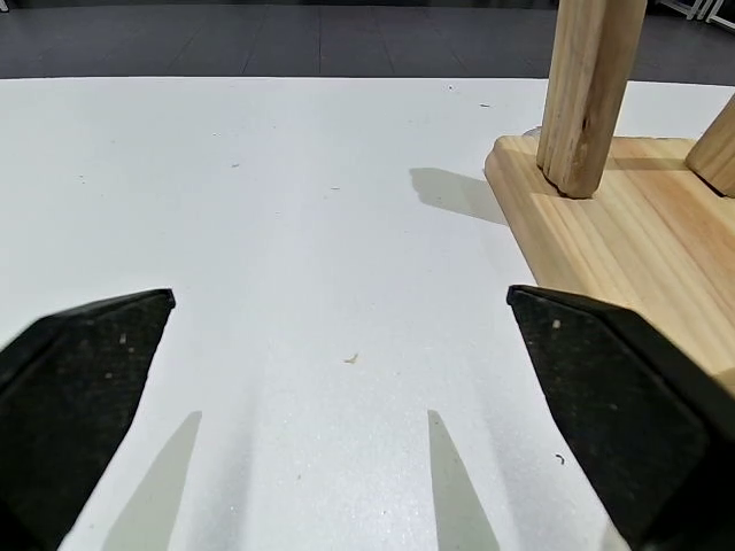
(1) Tell me by how much the spot at pixel (281, 121) is farther from the camera than the board @ (620, 230). Answer in cm. Answer in JSON.
Solution: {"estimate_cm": 9.6}
(2) is the spot at pixel (327, 309) further away than 40 cm from cam
Answer in JSON.
Solution: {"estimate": false}
(3) What is the distance between the camera and the spot at pixel (102, 270), in cm? Answer in JSON.
Solution: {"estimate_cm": 18.5}
